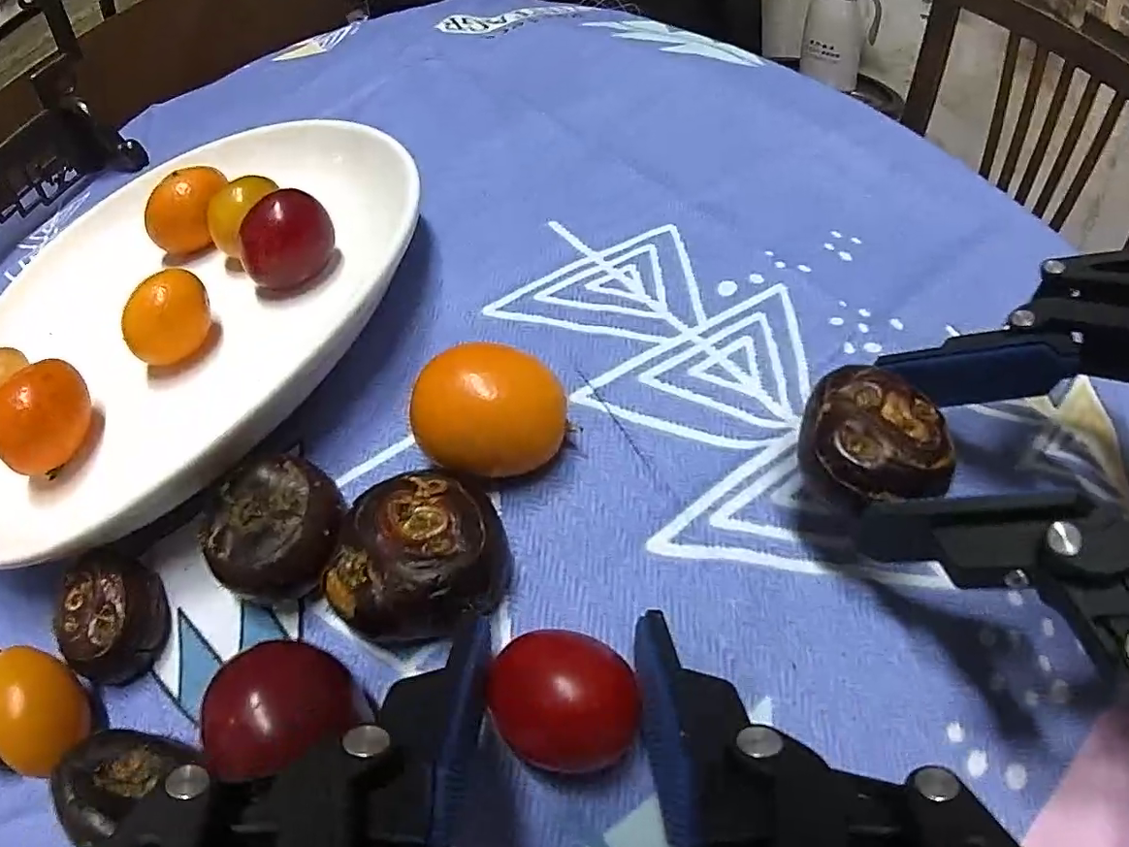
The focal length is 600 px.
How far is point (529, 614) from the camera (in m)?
0.141
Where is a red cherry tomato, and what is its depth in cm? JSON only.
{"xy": [563, 700], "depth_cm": 10.6}
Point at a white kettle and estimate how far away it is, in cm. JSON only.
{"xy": [836, 29], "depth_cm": 91.3}
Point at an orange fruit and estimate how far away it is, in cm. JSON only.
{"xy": [489, 410], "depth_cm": 14.2}
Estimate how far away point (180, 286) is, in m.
0.175
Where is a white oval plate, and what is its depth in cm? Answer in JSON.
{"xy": [337, 166], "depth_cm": 23.9}
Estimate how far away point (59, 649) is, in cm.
12.0
